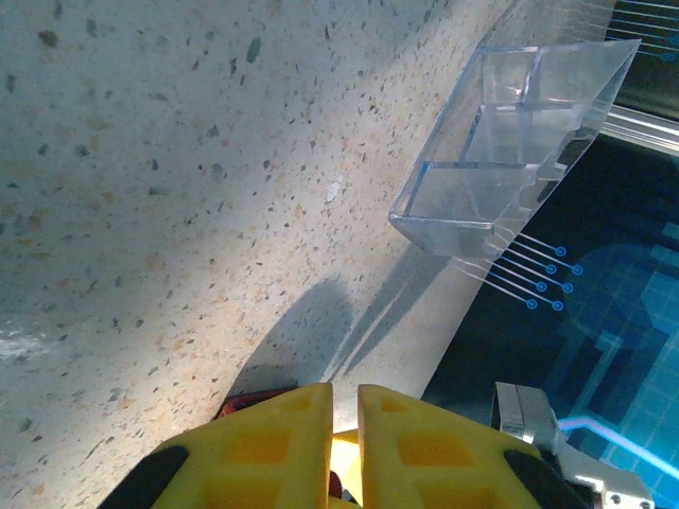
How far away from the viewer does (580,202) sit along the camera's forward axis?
757mm

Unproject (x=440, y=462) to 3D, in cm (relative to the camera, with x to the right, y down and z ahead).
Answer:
(1.7, 3.4, 6.7)

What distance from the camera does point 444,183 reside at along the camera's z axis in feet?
0.644

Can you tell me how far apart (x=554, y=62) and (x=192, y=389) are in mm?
205

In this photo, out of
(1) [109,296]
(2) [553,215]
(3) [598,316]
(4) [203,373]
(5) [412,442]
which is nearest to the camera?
(5) [412,442]

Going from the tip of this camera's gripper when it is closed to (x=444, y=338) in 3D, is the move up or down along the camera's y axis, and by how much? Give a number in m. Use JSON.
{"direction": "down", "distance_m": 0.096}

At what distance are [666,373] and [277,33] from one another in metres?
0.834

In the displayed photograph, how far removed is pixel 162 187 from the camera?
8.8cm

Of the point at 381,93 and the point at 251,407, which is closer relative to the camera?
the point at 251,407

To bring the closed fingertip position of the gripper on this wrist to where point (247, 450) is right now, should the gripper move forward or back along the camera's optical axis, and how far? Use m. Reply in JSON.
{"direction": "back", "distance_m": 0.025}

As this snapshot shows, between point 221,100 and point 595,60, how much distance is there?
17.6 cm

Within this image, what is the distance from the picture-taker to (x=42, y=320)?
7.9 cm

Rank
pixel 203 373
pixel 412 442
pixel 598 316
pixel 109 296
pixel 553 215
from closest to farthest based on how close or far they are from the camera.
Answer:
pixel 412 442
pixel 109 296
pixel 203 373
pixel 598 316
pixel 553 215

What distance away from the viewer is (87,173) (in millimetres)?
73

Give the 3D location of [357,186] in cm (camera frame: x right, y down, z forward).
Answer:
(0.7, -2.6, 16.2)

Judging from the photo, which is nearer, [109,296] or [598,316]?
[109,296]

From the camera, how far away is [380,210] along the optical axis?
0.632 ft

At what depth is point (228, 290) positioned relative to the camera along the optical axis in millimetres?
123

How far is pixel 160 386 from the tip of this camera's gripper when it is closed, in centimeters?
5.8

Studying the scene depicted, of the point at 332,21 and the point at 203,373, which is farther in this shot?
the point at 203,373

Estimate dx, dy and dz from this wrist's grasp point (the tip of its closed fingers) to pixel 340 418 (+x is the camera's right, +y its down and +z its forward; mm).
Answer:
(-1, 90, 219)

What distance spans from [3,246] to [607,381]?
0.841 m

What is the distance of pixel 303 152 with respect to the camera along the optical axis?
0.404 ft

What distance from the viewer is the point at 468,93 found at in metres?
0.212

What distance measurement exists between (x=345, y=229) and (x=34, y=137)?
118mm

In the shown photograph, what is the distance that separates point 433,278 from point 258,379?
0.226 meters

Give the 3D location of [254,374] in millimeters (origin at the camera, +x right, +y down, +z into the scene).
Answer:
(-34, 48, 162)
